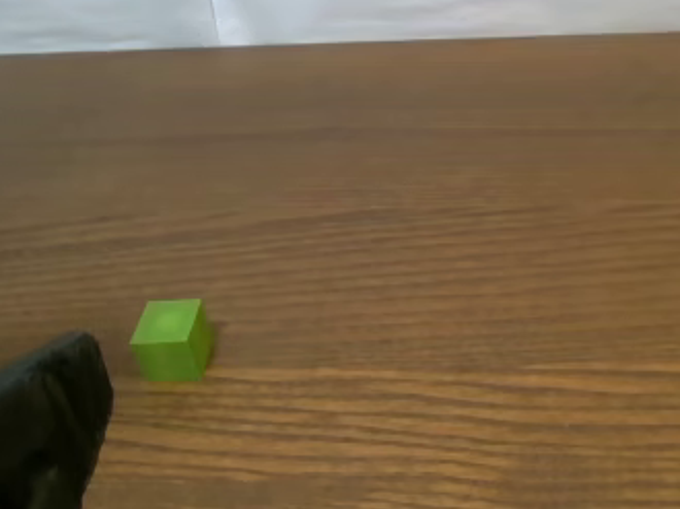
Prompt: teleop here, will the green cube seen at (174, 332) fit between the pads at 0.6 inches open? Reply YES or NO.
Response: NO

